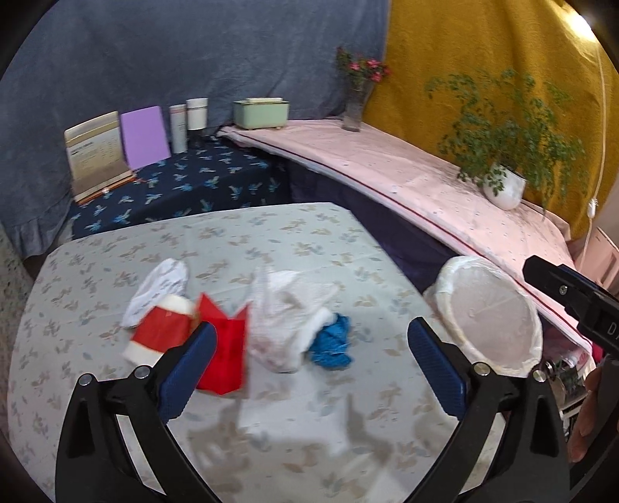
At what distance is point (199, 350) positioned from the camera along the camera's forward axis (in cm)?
8.7

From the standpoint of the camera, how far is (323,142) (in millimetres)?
779

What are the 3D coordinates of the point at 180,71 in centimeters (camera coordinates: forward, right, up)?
(58.1, -47.1, 65.6)

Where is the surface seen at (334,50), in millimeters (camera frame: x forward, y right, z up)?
(846, 116, 975)

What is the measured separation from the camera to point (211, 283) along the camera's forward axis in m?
0.296

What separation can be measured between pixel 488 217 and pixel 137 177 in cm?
105.3

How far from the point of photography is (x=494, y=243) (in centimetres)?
41.2

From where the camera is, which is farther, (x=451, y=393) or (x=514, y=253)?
(x=514, y=253)

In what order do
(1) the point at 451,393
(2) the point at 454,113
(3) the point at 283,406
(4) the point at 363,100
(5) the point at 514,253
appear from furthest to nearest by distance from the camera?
(4) the point at 363,100 → (2) the point at 454,113 → (5) the point at 514,253 → (3) the point at 283,406 → (1) the point at 451,393

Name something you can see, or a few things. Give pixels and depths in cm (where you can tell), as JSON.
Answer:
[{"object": "low table", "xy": [271, 240], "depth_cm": 37.6}, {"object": "shelf", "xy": [426, 194]}, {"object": "crumpled tissue", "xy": [286, 321], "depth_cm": 21.4}, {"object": "wad", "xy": [331, 343], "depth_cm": 22.9}, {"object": "lined bin", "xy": [491, 313], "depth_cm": 39.6}, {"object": "cup", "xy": [163, 329], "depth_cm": 19.3}]

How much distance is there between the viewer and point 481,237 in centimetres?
41.6

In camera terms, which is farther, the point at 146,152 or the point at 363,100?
the point at 363,100

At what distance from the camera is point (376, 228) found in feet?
2.355

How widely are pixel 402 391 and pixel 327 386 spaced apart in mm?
83

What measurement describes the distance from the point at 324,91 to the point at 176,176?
86.9cm

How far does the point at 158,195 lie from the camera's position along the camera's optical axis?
1.670ft

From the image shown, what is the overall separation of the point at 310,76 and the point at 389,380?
1201 millimetres

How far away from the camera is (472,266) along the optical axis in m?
0.390
